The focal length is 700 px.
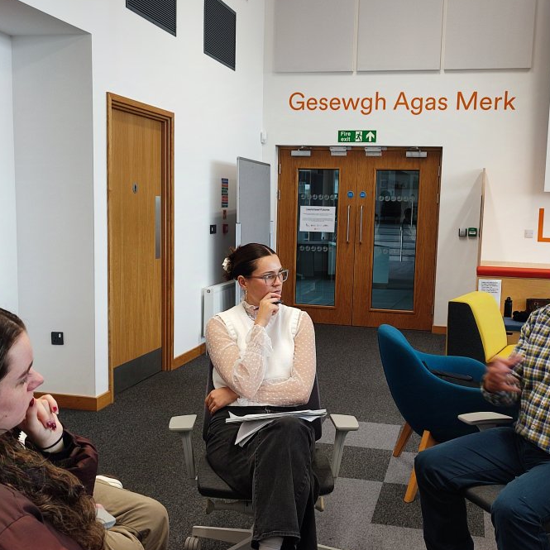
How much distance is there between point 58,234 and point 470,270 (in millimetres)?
4625

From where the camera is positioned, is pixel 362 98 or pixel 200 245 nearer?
pixel 200 245

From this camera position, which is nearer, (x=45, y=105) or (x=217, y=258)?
(x=45, y=105)

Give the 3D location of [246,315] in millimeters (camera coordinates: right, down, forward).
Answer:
(-115, 166, 2834)

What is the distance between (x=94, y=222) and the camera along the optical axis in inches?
179

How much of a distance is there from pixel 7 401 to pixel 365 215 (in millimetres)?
6860

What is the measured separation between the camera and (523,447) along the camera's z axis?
238 centimetres

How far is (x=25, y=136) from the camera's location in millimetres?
4567

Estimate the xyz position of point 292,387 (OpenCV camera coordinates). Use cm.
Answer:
(7, 43, 263)

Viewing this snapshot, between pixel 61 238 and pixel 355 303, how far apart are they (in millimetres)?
4230

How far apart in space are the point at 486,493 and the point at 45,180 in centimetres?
345

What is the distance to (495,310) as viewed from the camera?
4.48 m

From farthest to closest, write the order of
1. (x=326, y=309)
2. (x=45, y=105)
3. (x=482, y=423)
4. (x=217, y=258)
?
(x=326, y=309) > (x=217, y=258) > (x=45, y=105) > (x=482, y=423)

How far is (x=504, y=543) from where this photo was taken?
2.07 metres

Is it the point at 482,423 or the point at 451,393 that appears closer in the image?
the point at 482,423

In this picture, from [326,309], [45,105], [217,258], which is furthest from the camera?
[326,309]

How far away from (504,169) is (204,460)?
5759mm

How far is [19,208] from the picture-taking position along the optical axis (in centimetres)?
463

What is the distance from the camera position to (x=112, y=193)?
480 cm

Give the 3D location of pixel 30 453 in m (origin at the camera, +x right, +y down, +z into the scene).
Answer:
(-0.49, 0.36, 1.40)

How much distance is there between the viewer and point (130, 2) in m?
4.96

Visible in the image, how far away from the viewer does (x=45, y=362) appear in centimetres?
472

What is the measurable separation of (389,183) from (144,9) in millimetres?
3610
